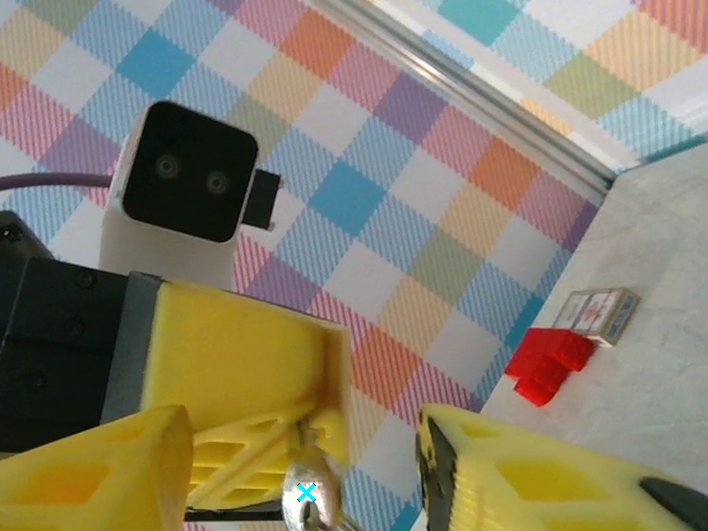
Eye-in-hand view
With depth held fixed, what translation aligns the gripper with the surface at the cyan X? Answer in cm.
0.1 right, 0.8 down
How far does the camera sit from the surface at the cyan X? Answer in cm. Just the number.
9.0
